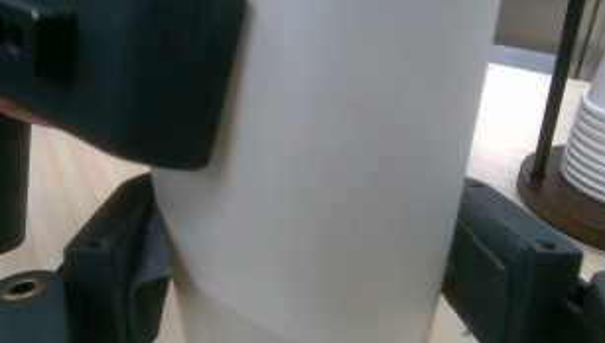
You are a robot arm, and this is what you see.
1. How far back from the lens is pixel (341, 290) in centimetres?
approximately 6.1 centimetres
2. Which is closer to where the photo was taken from, pixel (596, 223) or pixel (544, 322)?
pixel (544, 322)
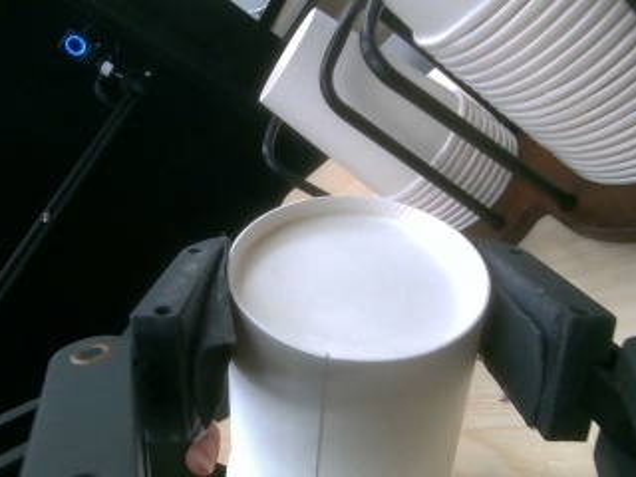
3. How far back from the lens is pixel (398, 430) in centimetres?
approximately 7.2 centimetres
4. Which is closer to where the photo was taken from, pixel (432, 122) or pixel (501, 410)?
pixel (501, 410)
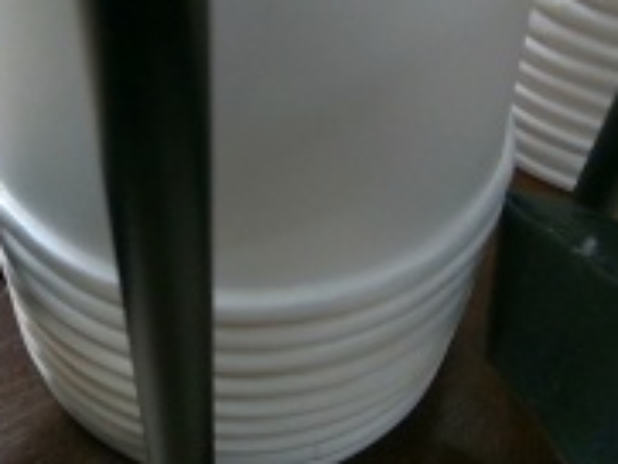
5. How far back from the lens is pixel (52, 237) in centimetres?
approximately 7.0 centimetres
6. Which is closer to where the photo was taken from, pixel (565, 155) or pixel (90, 243)?
pixel (90, 243)
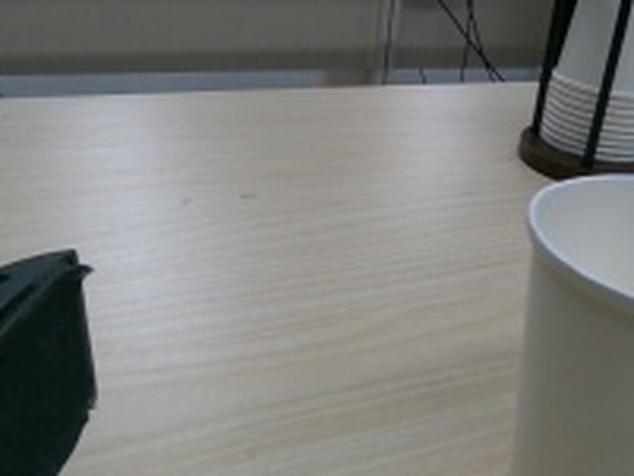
7. How far back from the lens is pixel (424, 121) in centimetres?
approximately 50.7 centimetres
8. Which is closer to where the photo was taken from, pixel (399, 367) or pixel (279, 231)?
pixel (399, 367)
